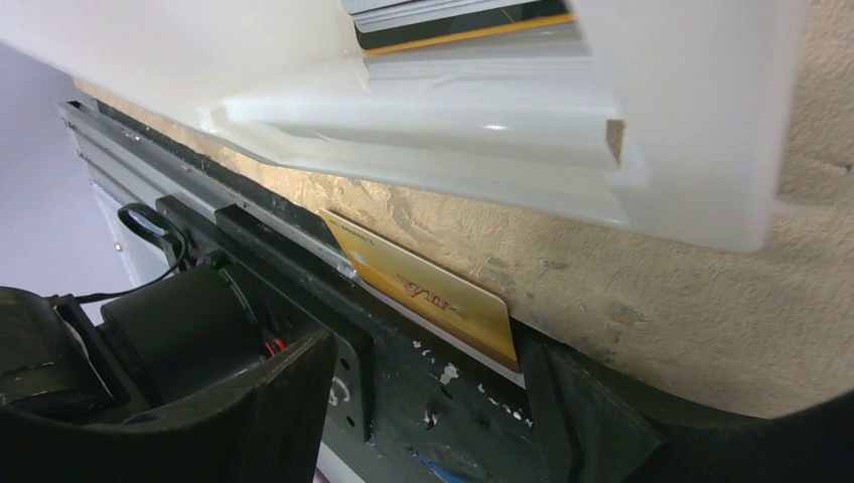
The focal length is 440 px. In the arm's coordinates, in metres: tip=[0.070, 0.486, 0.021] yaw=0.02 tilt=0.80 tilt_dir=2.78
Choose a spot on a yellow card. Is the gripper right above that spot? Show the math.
Yellow card: pixel (443, 297)
Going straight down, the gripper lands at: (459, 331)
Gap right in the image: about -0.005 m
Gap up in the image: about 0.014 m
Image right, in the arm's axes = (cos(yaw), sin(yaw)) = (cos(0.02), sin(0.02)) = (1.000, 0.020)
Image up, in the arm's axes = (-sin(yaw), cos(yaw)) = (-0.020, 1.000)
Move = gap right * image right + gap up * image up = -0.005 * (1.000, 0.020) + 0.014 * (-0.020, 1.000) = (-0.005, 0.014) m
New position = tip + move = (0.070, 0.486) + (-0.005, 0.014) = (0.065, 0.500) m
Distance to move = sqrt((-0.005)^2 + 0.014^2) = 0.015 m
Lined up (within 0.02 m)? 0.015 < 0.02, so yes
